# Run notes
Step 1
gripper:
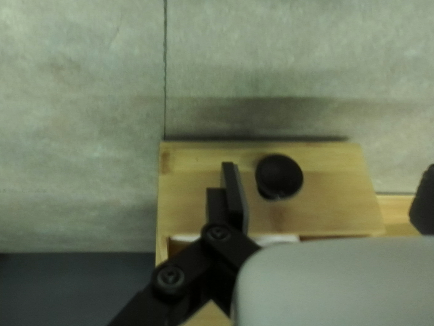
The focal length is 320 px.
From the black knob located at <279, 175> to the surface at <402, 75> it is 9.4 cm.
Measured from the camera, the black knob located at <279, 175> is 21.7 cm away.
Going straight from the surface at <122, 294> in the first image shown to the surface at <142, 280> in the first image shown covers 4.6 cm.
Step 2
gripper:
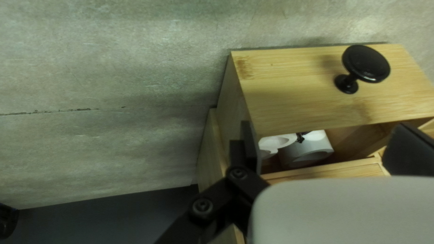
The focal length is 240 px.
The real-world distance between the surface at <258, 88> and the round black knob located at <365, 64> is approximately 6.9 cm.
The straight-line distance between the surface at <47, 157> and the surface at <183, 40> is 22.9 cm.
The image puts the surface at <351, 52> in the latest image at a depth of 15.8 cm.
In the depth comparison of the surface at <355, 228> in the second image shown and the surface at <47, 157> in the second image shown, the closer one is the surface at <355, 228> in the second image shown.
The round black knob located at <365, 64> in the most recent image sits 15.5 cm from the camera.
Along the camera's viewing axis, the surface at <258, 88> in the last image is 16.3 cm out.
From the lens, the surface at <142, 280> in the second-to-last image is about 61.2 cm away.
